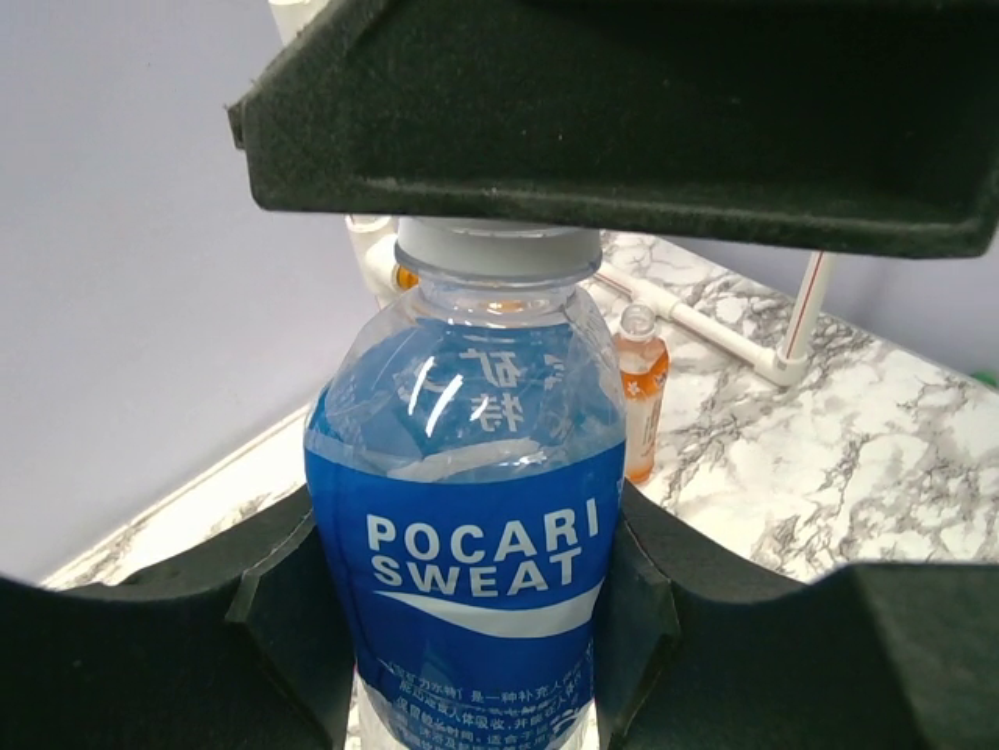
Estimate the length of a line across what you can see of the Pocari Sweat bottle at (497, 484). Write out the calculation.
Actual size ≈ 4.9 cm
Opposite edges: (308, 484), (620, 484)
Size in pixels = 620 − 308 = 312 px
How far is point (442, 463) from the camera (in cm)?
8.5
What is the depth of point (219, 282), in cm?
62.2
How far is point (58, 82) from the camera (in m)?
0.455
